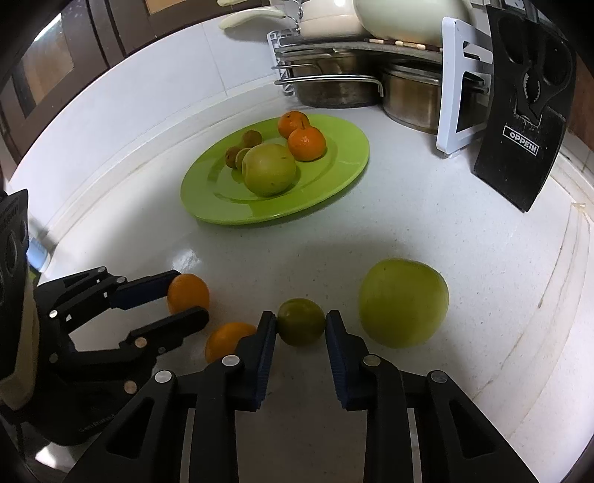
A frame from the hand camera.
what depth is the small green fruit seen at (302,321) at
Approximately 0.115 metres.
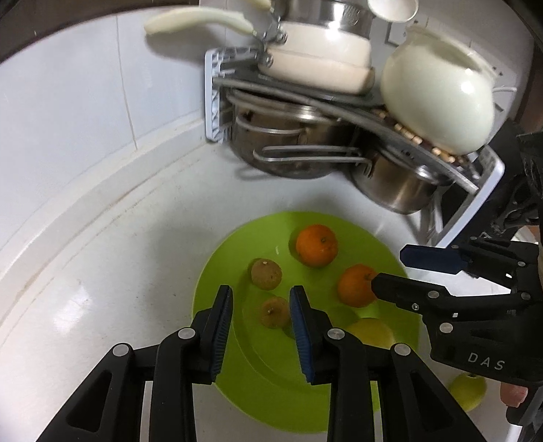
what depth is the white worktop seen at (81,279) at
Approximately 0.176 metres.
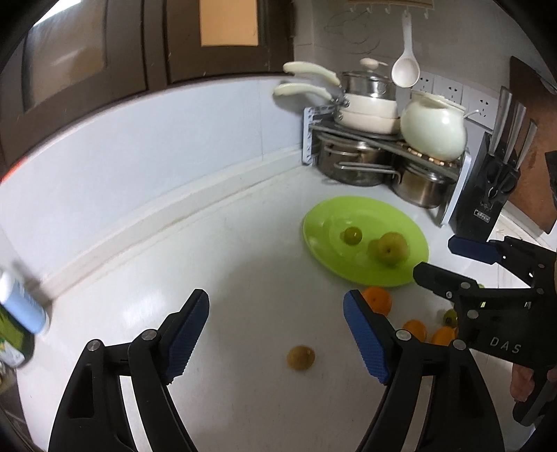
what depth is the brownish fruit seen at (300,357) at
Approximately 0.184 metres.
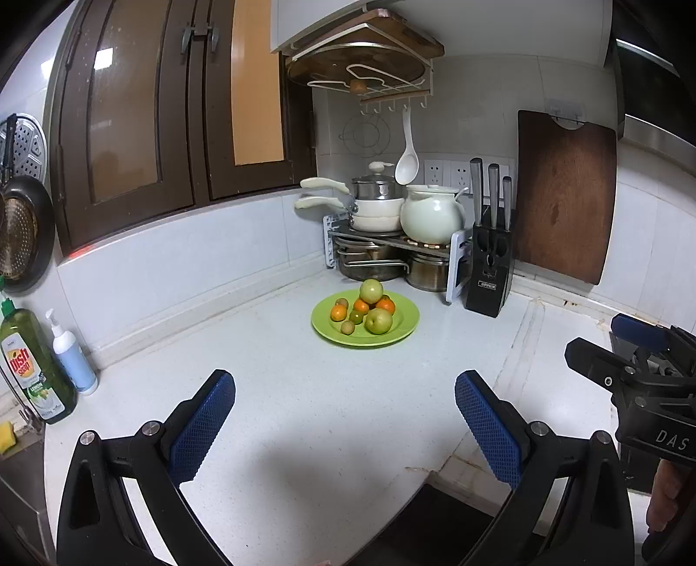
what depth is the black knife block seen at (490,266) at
Approximately 0.501 metres.
